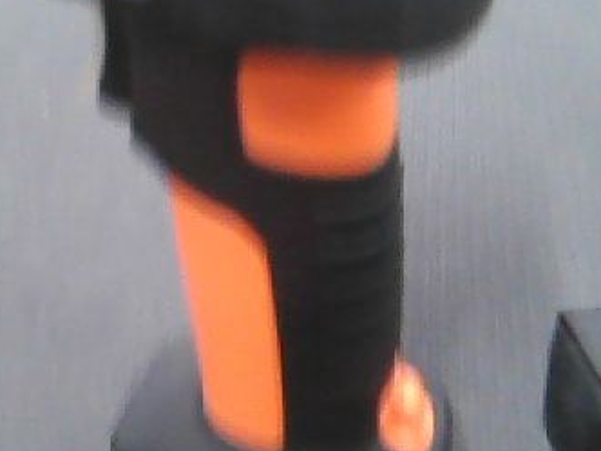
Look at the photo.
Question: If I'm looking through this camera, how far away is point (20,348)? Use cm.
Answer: ~27.2 cm

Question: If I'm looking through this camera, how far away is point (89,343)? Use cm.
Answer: ~27.1 cm

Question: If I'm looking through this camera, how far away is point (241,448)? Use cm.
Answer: ~20.9 cm

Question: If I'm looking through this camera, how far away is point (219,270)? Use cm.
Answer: ~17.6 cm

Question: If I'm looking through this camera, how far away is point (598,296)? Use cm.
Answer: ~27.3 cm

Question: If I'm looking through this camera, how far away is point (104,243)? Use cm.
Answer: ~30.4 cm

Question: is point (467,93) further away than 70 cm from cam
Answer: no

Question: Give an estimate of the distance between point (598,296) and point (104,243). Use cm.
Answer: ~15.7 cm

